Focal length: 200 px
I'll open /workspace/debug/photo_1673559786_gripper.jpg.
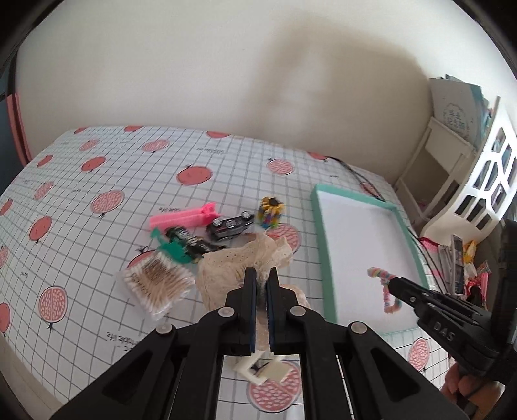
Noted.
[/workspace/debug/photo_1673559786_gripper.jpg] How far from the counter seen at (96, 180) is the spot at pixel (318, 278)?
~0.472 m
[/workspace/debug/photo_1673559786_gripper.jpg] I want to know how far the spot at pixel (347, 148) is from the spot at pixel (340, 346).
~0.642 m
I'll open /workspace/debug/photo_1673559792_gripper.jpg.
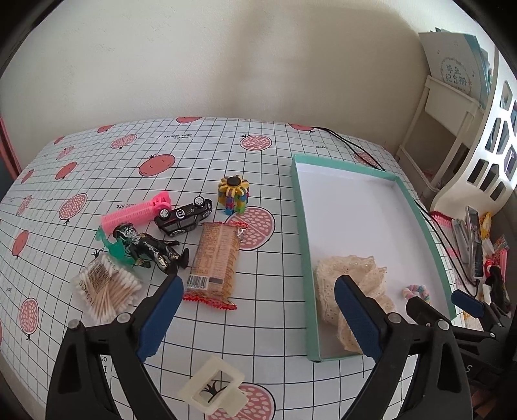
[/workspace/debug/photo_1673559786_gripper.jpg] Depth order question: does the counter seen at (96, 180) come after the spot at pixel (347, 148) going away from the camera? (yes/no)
No
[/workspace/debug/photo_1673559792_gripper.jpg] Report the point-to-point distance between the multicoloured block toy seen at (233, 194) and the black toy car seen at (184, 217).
~0.064 m
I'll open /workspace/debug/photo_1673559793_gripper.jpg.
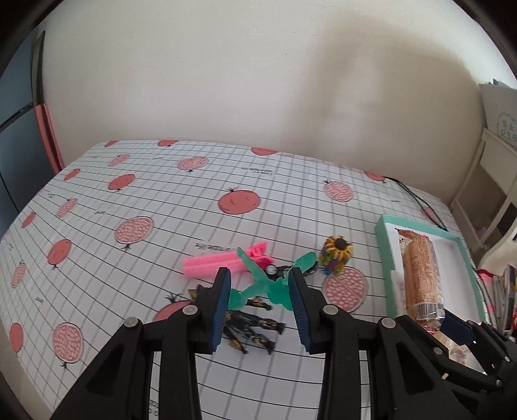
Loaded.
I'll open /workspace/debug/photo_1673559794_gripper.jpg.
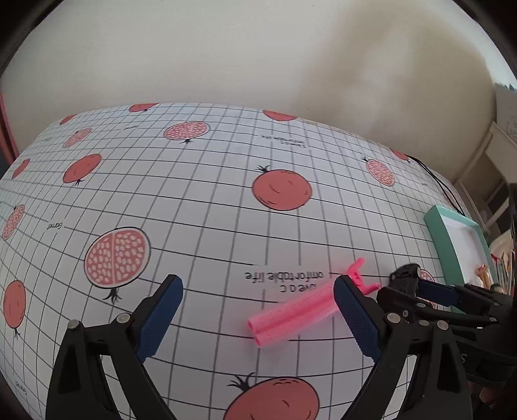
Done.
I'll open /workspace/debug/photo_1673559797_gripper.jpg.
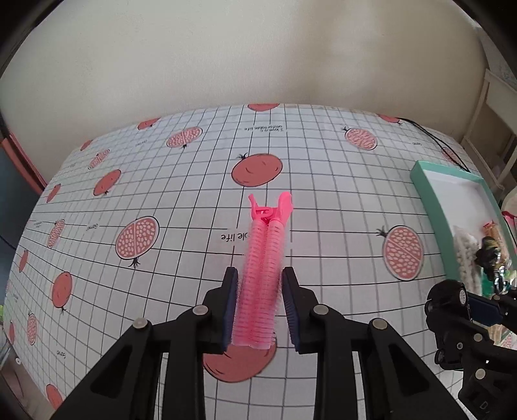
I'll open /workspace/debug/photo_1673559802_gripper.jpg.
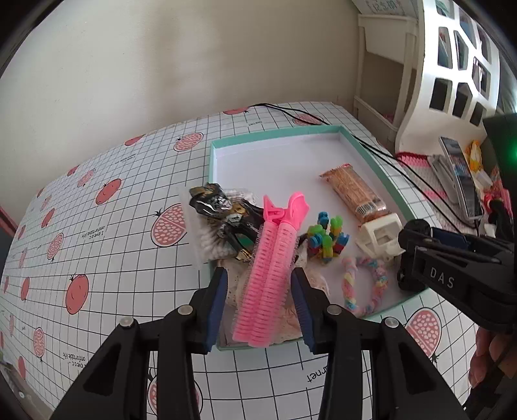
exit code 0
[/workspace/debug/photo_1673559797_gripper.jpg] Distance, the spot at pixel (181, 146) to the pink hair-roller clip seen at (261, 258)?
~0.282 m
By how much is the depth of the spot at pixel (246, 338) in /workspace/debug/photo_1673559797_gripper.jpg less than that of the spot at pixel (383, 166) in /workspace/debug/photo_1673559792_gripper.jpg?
0.295 m
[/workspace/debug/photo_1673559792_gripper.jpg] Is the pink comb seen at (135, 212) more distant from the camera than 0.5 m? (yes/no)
No
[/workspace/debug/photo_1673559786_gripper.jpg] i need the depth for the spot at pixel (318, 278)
~0.277 m
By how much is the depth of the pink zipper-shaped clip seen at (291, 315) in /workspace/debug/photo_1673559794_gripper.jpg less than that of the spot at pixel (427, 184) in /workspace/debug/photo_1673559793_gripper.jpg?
0.327 m
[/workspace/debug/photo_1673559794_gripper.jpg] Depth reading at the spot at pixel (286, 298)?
~0.146 m
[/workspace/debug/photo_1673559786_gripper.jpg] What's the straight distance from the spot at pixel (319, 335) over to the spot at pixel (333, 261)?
~0.255 m
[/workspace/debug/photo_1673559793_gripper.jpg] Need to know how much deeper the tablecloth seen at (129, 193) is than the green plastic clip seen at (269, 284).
~0.210 m
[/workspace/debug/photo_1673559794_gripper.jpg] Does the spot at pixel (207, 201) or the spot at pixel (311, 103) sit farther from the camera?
The spot at pixel (311, 103)
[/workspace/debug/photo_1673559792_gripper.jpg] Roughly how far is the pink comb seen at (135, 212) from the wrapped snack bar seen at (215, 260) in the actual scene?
~0.128 m
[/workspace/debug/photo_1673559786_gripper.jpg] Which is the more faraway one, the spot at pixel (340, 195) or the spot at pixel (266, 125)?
The spot at pixel (266, 125)
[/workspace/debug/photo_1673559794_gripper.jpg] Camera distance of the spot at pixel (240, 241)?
~0.170 m
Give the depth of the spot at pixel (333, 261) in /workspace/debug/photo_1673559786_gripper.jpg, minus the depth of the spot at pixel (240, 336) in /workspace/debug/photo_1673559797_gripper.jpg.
0.195 m
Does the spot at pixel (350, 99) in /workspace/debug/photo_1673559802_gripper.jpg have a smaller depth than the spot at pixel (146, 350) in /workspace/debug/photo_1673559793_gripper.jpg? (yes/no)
No
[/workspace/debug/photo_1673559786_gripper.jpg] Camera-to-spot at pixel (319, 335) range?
~0.063 m
